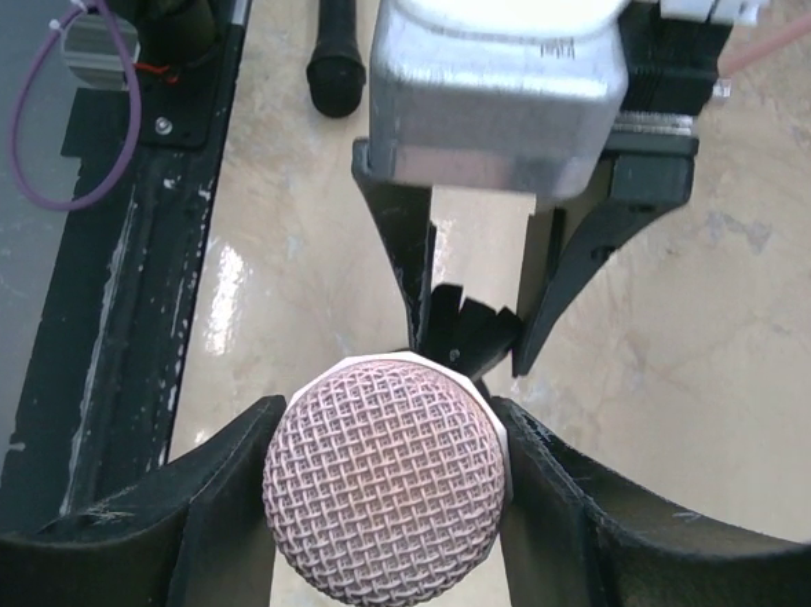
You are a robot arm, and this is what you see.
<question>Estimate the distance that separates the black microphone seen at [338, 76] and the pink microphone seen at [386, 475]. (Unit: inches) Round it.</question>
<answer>A straight line from the black microphone seen at [338, 76] to the pink microphone seen at [386, 475] would be 17 in long.</answer>
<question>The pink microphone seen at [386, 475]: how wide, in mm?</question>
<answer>The pink microphone seen at [386, 475] measures 46 mm across.</answer>
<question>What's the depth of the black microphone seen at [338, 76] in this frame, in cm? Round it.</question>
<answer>The z-distance from the camera to the black microphone seen at [338, 76] is 47 cm.</answer>
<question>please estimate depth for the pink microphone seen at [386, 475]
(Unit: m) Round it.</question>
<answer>The pink microphone seen at [386, 475] appears at a camera distance of 0.11 m.</answer>
